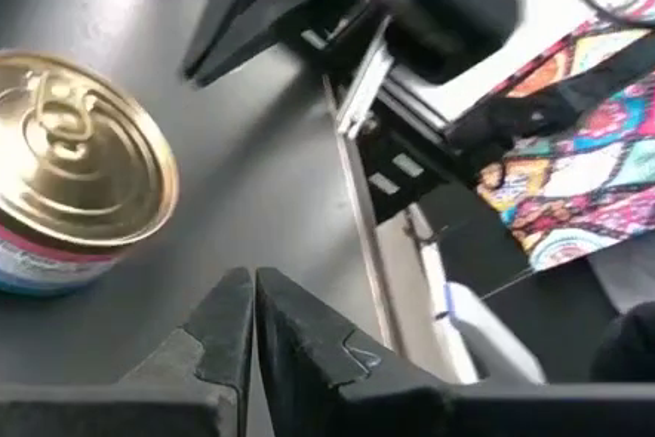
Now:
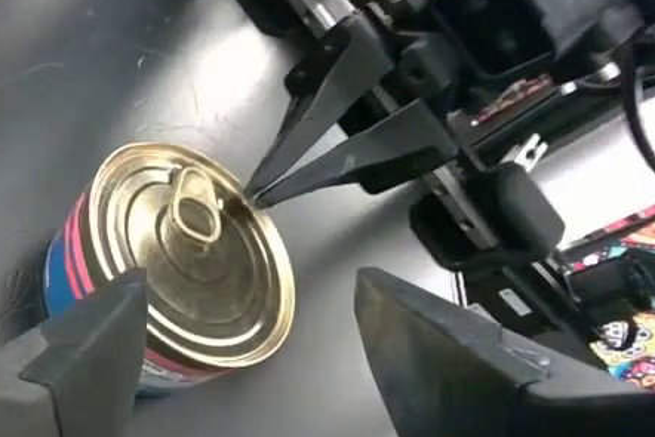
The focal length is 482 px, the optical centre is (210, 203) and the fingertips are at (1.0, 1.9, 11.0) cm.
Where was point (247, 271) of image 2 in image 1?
[126, 161]
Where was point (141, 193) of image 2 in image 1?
[1, 102]
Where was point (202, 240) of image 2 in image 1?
[74, 139]
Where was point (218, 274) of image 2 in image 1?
[97, 168]
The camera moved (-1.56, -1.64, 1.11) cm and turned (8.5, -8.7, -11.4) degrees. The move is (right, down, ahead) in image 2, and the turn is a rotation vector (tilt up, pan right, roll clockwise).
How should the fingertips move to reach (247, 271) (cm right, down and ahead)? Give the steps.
Same point in image 1: (126, 161)
Lens distortion: small
Corrected for the turn = (126, 161) rotated by (-8.5, 8.7, 11.4) degrees = (203, 224)
Parallax in y = 224 - 271 = -47 px
Pixels from centre = 224 - 203 = 21 px
Depth = (focal length * move down - pixels from centre * move ahead) / parallax = (482 * (-1.64) - 21 * 1.11) / (-47) = (-790.48 - 23.31) / (-47) = -813.79 / (-47) = 17.3 cm
Right of the camera = (x - centre x) * depth / focal length = (247 - 210) * 17.3 / 482 = 1.3 cm
Down from the camera = (y - centre y) * depth / focal length = (271 - 203) * 17.3 / 482 = 2.4 cm
From the fingertips = (right, down, depth) - fingertips = (1.3, 2.4, 17.3) - (1.0, 1.9, 11.0) = (0.3, 0.5, 6.3) cm
Between the fingers? no
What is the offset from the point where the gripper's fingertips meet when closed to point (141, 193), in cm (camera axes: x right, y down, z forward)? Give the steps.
Same point in image 1: (1, 102)
Lens distortion: small
Corrected for the turn = (1, 102) rotated by (-8.5, 8.7, 11.4) degrees = (102, 148)
Parallax in y = 148 - 193 = -45 px
Pixels from centre = 148 - 203 = -55 px
Depth = (focal length * move down - pixels from centre * move ahead) / parallax = (482 * (-1.64) - (-55) * 1.11) / (-45) = (-790.48 - (-61.05)) / (-45) = -729.43 / (-45) = 16.2 cm
Right of the camera = (x - centre x) * depth / focal length = (141 - 210) * 16.2 / 482 = -2.3 cm
Down from the camera = (y - centre y) * depth / focal length = (193 - 203) * 16.2 / 482 = -0.3 cm
From the fingertips = (right, down, depth) - fingertips = (-2.3, -0.3, 16.2) - (1.0, 1.9, 11.0) = (-3.3, -2.2, 5.2) cm
Between the fingers? no
